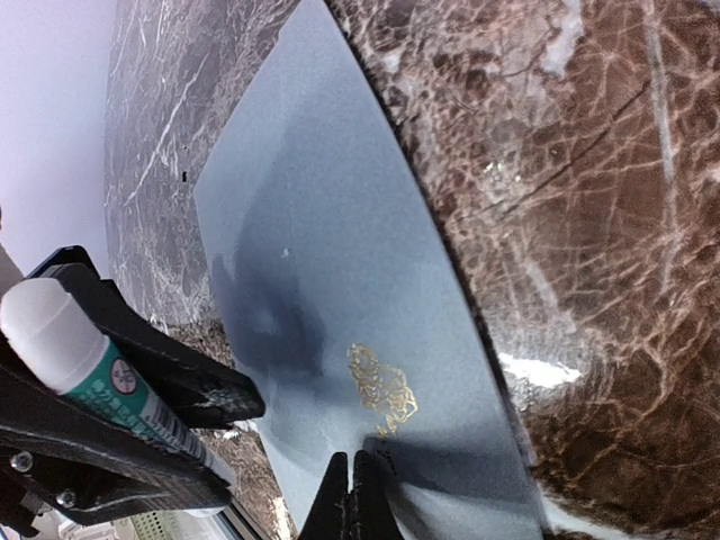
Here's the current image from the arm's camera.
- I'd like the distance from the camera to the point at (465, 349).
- approx. 68 mm
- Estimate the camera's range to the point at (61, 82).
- approx. 494 mm
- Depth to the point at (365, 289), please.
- approx. 86 mm
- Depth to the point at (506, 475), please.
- approx. 62 mm
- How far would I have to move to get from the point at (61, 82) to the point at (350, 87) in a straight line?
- approx. 718 mm
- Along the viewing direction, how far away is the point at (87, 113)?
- approx. 532 mm
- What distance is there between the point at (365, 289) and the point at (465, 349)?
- approx. 28 mm
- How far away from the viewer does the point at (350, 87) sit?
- approx. 82 mm
